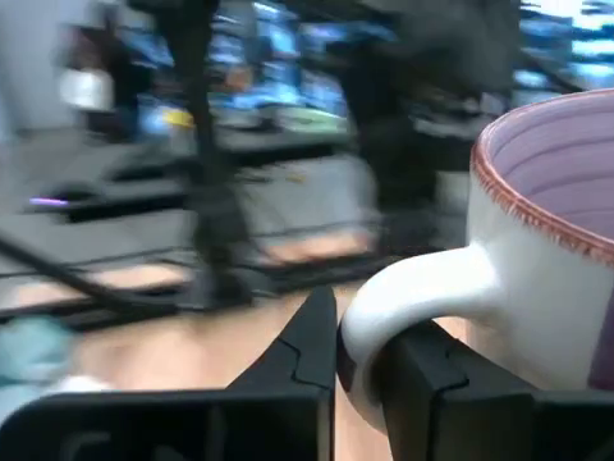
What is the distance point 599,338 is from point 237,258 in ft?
1.860

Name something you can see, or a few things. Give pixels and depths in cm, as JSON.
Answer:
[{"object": "mug", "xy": [609, 256], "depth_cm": 5.9}]

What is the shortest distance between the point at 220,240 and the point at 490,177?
529mm

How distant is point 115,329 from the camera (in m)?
0.612

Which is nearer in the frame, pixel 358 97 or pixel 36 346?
pixel 358 97

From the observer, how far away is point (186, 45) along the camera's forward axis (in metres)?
0.468

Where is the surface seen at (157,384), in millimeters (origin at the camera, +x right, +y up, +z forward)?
(-178, -185, 502)

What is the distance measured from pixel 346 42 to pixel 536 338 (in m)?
0.278

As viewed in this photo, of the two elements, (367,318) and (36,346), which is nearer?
(367,318)

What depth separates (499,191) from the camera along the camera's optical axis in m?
0.075

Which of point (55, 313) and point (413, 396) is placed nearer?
point (413, 396)

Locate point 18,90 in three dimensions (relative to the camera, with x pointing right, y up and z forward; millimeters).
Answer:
(-2839, 1381, 4177)

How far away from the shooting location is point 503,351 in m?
0.083

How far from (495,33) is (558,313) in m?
0.239

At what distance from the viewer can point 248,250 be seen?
0.621m

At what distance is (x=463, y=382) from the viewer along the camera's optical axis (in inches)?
2.33

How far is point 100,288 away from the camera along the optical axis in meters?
0.586

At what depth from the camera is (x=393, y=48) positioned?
0.283 meters
